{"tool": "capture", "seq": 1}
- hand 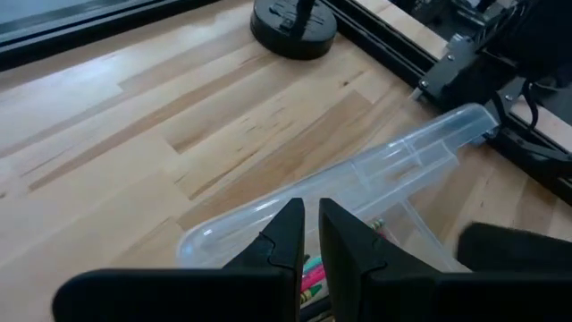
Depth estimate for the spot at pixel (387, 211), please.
Approx. 12.2 inches
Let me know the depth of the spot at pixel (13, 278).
Approx. 8.0 inches
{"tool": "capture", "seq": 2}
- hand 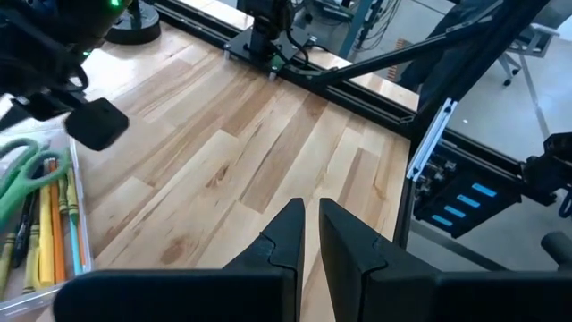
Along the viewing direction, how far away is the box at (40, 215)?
Approx. 12.7 inches
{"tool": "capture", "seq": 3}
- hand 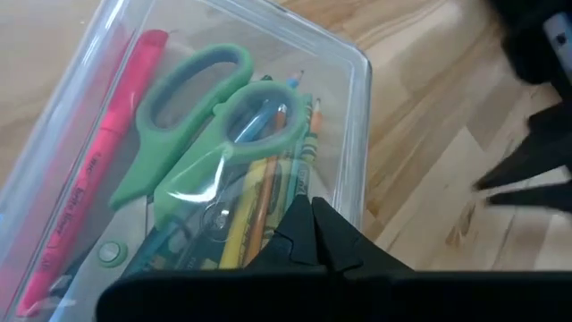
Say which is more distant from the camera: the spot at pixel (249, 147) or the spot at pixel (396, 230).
The spot at pixel (396, 230)
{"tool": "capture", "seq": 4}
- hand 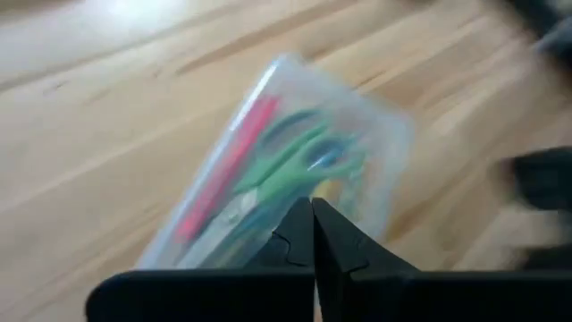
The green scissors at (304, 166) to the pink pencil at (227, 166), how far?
Approx. 2.5 inches
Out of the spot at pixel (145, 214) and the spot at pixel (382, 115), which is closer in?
The spot at pixel (145, 214)
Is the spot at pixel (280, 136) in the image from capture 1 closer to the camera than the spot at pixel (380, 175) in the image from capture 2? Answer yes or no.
Yes
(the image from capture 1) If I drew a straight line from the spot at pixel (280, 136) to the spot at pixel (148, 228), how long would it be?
Approx. 6.4 inches
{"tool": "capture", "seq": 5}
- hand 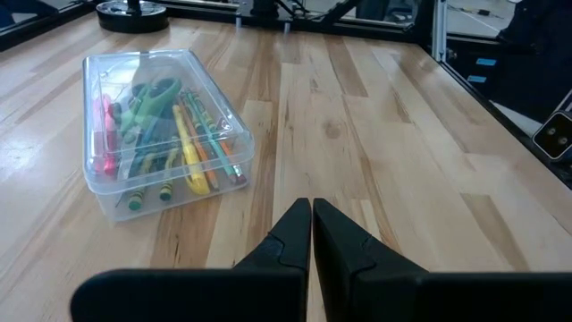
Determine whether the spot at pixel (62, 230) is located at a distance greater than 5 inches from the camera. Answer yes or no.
Yes
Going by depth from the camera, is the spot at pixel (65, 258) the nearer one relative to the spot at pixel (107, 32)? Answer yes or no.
Yes
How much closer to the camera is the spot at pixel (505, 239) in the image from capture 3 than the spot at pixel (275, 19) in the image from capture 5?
18.0 inches
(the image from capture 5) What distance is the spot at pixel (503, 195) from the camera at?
Approx. 11.4 inches
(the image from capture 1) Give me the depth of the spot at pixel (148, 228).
Approx. 9.6 inches
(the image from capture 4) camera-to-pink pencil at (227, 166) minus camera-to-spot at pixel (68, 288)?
Approx. 2.1 inches
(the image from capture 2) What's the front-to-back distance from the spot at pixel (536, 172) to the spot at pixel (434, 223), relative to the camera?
Approx. 5.3 inches
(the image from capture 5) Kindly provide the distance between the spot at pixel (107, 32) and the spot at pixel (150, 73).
Approx. 12.3 inches
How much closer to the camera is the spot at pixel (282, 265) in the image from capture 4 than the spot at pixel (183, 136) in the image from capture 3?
2.1 inches
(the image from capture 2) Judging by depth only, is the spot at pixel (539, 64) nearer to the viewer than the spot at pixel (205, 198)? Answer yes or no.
No
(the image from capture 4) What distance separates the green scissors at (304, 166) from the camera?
Approx. 9.7 inches
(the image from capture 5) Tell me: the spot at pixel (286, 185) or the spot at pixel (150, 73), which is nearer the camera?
The spot at pixel (286, 185)
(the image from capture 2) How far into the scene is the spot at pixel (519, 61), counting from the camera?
Approx. 148.5 inches
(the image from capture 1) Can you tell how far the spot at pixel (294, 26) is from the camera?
Approx. 15.6 inches
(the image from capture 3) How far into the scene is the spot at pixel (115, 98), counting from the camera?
Approx. 4.6 inches
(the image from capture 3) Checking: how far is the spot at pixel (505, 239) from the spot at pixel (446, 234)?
Approx. 2.0 inches
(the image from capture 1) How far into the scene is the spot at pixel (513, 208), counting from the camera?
Approx. 14.1 inches
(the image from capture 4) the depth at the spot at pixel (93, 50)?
Approx. 9.5 inches
